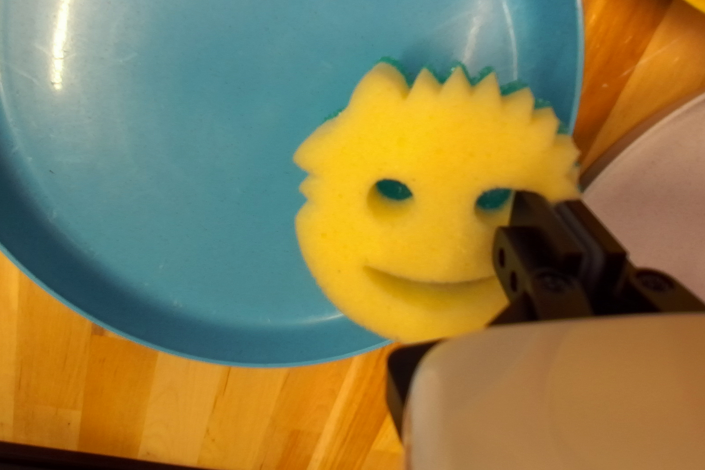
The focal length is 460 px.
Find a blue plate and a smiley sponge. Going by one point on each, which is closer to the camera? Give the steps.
Blue plate: pixel (161, 174), depth ≈ 20.6 cm
Smiley sponge: pixel (430, 226), depth ≈ 15.3 cm
Compare the depths: 15.3 < 20.6
Answer: smiley sponge
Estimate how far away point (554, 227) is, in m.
0.127
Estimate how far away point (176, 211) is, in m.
0.214
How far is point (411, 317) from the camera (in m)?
0.167
